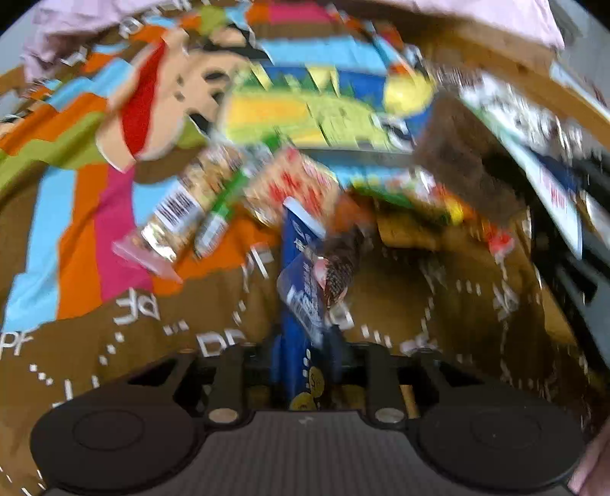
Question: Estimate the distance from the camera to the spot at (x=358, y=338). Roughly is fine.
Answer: 0.18 m

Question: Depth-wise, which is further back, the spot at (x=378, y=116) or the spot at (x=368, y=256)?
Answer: the spot at (x=378, y=116)

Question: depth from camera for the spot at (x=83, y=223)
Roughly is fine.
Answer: 0.18 m

